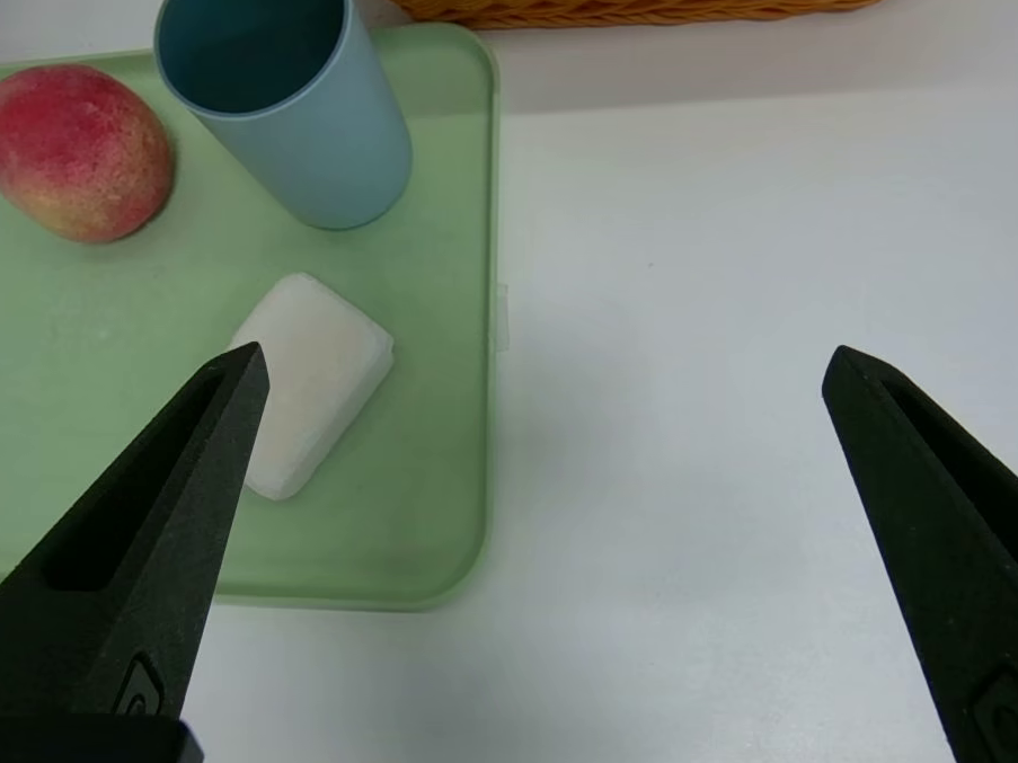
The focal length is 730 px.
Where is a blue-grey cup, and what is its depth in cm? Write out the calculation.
Pixel: (265, 55)
Endpoints: (210, 131), (379, 61)
Apparent span = sqrt((379 - 210)^2 + (131 - 61)^2) = 183 px
Actual span: about 6.7 cm
Distance from the camera = focal length * actual span / apparent span = 730 * 6.7 / 183 = 26.7 cm
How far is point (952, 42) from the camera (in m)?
0.32
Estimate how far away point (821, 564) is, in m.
0.28
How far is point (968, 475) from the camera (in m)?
0.09
